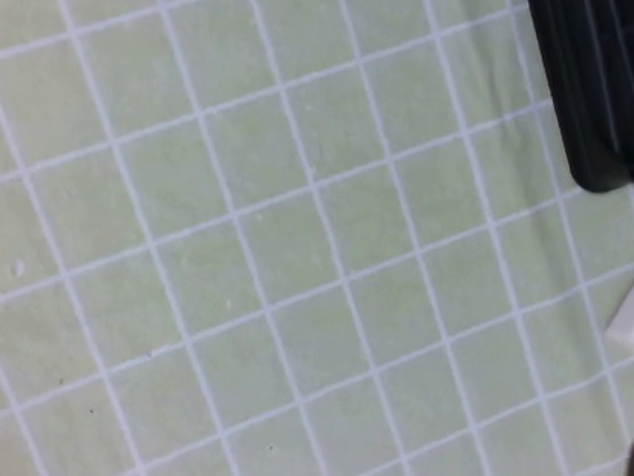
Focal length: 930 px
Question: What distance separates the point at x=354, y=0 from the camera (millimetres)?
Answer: Around 438 millimetres.

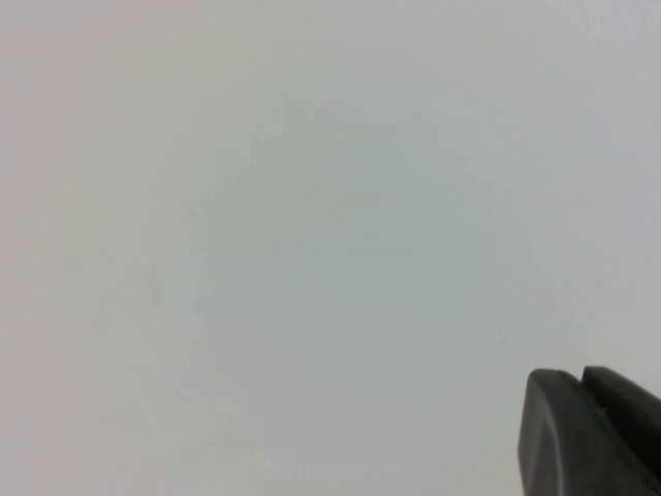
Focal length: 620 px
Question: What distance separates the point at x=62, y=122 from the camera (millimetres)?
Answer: Around 315 millimetres.

